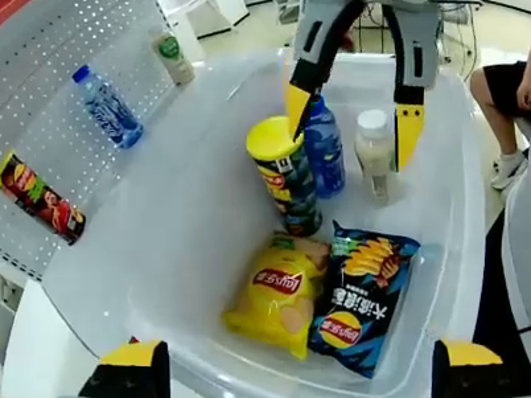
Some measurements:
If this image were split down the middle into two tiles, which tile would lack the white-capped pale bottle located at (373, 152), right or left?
left
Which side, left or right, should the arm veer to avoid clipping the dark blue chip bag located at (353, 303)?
left
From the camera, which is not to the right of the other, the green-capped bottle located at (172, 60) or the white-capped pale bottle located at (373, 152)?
the green-capped bottle
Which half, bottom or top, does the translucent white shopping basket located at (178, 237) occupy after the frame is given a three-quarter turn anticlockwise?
top
